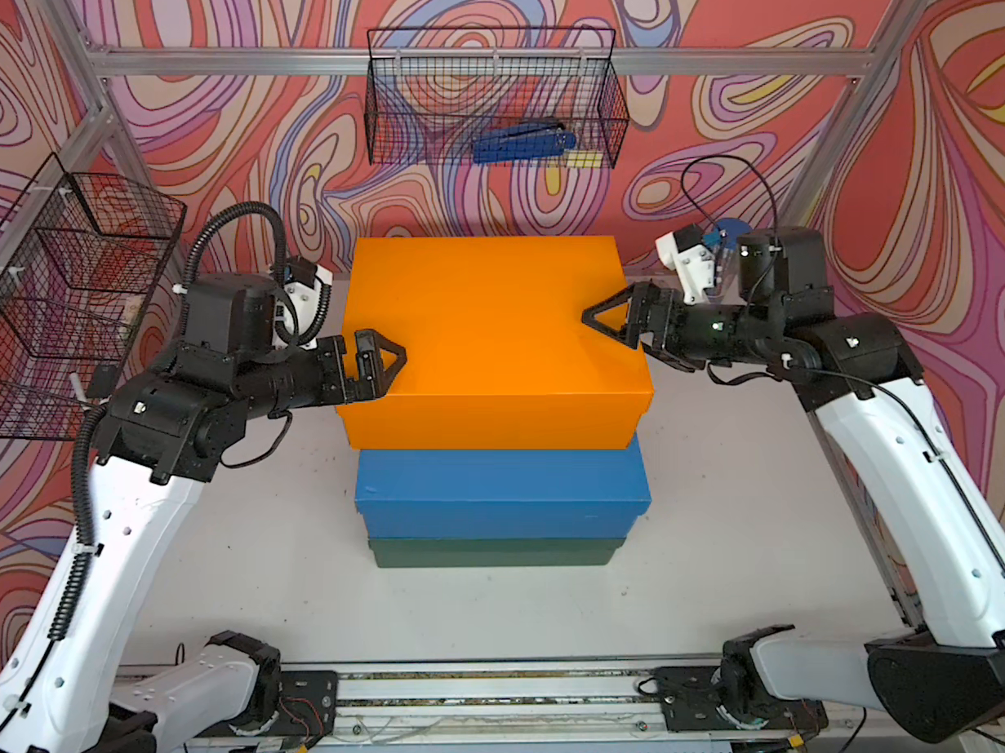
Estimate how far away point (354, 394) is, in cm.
56.8
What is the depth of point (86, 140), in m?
0.886
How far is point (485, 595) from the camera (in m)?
0.847
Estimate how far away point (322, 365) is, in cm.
56.8
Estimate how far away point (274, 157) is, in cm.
106.0
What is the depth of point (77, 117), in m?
0.902
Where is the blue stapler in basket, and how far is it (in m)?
(553, 140), 0.879 m
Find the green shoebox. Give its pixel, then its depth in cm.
(417, 552), 79.6 cm
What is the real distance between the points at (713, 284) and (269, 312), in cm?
43.2
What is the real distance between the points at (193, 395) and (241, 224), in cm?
79.5
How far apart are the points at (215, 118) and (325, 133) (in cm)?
18.1
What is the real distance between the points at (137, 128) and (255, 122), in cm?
19.5
